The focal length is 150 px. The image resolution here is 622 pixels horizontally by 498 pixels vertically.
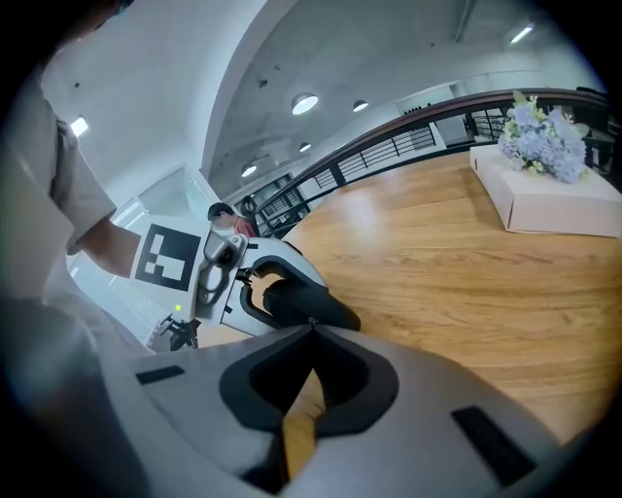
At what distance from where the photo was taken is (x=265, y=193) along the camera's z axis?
5458mm

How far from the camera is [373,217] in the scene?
34.5 centimetres

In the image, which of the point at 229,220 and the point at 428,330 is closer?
the point at 428,330

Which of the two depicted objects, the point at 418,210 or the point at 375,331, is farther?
the point at 418,210

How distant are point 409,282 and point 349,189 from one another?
0.657 metres

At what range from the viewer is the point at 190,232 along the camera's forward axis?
11.1 cm

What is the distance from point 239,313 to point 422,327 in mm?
187

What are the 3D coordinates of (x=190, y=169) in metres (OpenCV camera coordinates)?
(-1.997, -1.351, 1.774)

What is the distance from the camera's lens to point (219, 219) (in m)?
1.100

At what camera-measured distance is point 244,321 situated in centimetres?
13.7

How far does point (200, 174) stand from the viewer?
1.895 m

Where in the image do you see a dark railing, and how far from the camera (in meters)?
(390, 151), 4.120 meters

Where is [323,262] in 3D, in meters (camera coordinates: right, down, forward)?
(0.021, 0.020, 0.312)

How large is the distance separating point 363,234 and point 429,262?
154 mm

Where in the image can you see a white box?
(553,199)

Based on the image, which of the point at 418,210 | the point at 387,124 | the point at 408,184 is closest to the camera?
the point at 418,210

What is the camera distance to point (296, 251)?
17.3 centimetres

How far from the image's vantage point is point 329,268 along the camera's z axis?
11.03 inches

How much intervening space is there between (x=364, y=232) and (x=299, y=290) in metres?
0.217
